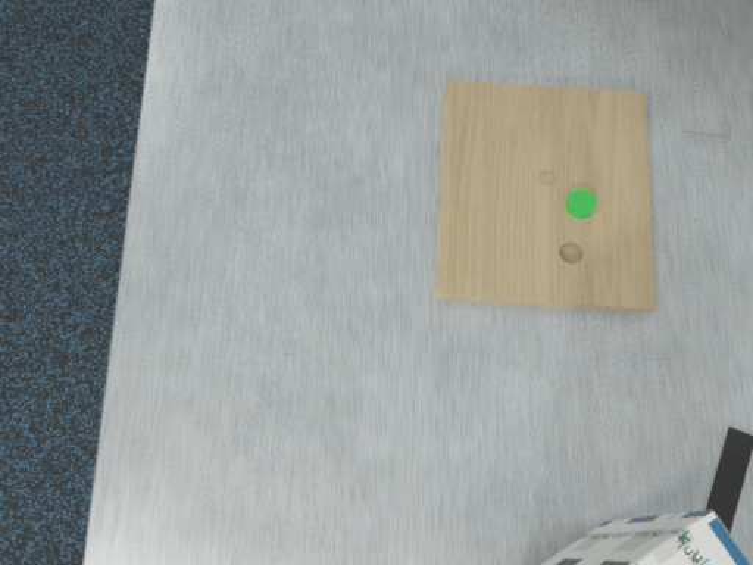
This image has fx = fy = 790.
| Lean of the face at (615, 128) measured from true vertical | 90° |
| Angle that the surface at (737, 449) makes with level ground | 0° |
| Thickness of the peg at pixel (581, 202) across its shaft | 2.3 cm |
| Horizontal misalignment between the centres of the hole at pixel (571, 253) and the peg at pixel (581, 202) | 4.1 cm |
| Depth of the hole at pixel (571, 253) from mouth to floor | 0.9 cm |
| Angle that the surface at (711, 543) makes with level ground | 0° |
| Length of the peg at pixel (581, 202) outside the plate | 0.7 cm |
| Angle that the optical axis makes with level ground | 71° |
